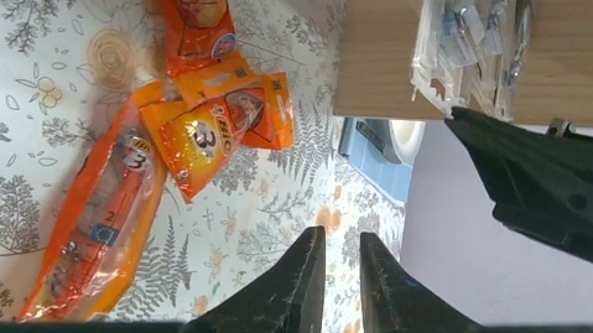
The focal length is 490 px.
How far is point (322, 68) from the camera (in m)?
0.594
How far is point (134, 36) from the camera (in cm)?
33.4
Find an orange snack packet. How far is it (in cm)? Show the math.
Position in the image: (199, 27)
Edges: (166, 34), (233, 26)
Size in the image = sqrt((233 - 166)^2 + (34 - 26)^2) = 67 px
Real size: about 5.0 cm
Depth = focal length * real size / size in the image = 490 * 5.0 / 67 = 36.6 cm
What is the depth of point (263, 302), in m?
0.088
